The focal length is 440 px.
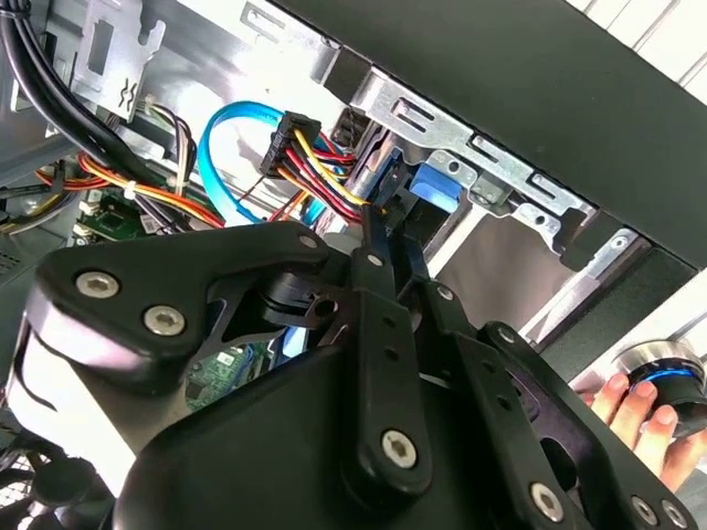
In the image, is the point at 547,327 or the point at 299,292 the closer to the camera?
the point at 299,292

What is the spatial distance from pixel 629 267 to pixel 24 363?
160 millimetres

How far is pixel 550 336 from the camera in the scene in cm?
15.7

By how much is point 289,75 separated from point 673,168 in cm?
22.2

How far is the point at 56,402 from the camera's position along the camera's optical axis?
2.81 inches

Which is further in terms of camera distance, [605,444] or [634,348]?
[634,348]

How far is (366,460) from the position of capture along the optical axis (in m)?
0.060

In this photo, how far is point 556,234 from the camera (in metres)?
0.149

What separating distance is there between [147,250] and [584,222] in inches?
4.97

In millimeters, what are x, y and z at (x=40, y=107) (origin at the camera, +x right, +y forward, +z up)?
(-126, 174, 63)

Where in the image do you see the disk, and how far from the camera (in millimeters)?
(435, 183), 141 millimeters

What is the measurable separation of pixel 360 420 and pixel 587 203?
4.16 inches

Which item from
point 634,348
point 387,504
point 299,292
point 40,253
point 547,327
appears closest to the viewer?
point 387,504

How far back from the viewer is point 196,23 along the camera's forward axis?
0.868 feet

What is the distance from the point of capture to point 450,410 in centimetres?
8.7

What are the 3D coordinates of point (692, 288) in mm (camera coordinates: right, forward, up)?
(266, 338, -21)

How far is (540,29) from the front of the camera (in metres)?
0.106

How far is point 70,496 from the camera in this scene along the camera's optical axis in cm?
31.8
